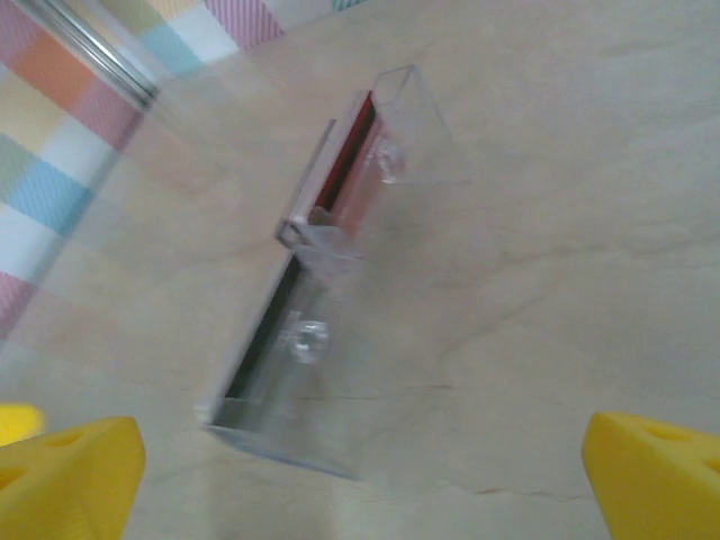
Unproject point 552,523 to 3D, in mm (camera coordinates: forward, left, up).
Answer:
(186, -84, -107)

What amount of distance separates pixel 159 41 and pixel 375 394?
2.248 feet

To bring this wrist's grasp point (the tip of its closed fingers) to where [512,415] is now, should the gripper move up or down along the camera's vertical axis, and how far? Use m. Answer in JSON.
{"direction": "down", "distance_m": 0.035}

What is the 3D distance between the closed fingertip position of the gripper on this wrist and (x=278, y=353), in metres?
0.128

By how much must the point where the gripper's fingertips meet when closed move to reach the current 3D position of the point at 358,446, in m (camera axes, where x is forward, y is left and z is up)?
(0.156, -0.001, -0.064)

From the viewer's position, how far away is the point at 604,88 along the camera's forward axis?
0.278m

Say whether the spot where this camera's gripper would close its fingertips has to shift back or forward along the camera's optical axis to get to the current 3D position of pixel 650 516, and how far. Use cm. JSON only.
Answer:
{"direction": "back", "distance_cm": 1.9}

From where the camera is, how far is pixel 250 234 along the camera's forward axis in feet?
1.322

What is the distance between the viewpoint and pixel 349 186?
231mm

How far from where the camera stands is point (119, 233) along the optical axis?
55.3 centimetres

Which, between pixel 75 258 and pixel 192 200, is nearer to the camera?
pixel 192 200

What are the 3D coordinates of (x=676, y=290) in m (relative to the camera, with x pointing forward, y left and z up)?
(0.204, -0.150, -0.009)

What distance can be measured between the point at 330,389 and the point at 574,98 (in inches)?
9.66

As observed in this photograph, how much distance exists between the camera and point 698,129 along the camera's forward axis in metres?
0.234

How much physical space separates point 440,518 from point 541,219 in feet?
0.557

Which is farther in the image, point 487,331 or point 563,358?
point 487,331

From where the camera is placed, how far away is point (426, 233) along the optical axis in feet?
0.973

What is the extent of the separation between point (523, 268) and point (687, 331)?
81 millimetres

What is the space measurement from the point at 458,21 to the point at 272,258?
0.268 meters

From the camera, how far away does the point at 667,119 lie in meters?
0.246

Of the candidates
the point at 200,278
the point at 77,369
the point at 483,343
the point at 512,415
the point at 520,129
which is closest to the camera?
the point at 512,415

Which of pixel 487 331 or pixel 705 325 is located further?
pixel 487 331

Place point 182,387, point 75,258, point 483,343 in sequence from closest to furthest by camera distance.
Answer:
point 483,343 → point 182,387 → point 75,258

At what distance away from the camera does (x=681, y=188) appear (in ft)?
0.736

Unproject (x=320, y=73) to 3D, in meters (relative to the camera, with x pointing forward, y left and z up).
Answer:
(0.482, 0.038, 0.216)

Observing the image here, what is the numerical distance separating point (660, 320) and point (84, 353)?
0.495 metres

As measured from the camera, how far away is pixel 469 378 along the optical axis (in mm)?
235
